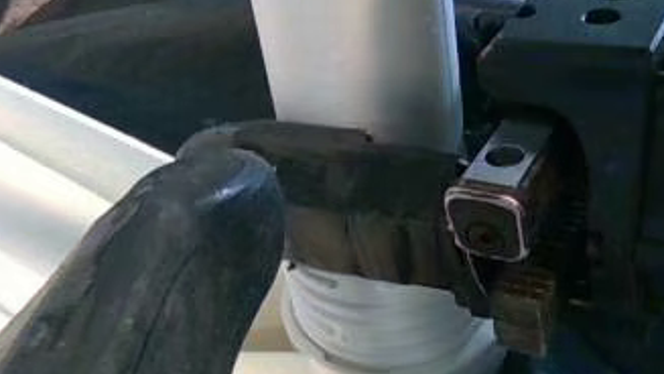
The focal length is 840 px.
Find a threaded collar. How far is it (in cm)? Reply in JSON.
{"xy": [382, 328], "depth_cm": 16.6}
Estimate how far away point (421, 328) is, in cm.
16.7
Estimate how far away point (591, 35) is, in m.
0.120
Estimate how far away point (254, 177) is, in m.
0.096
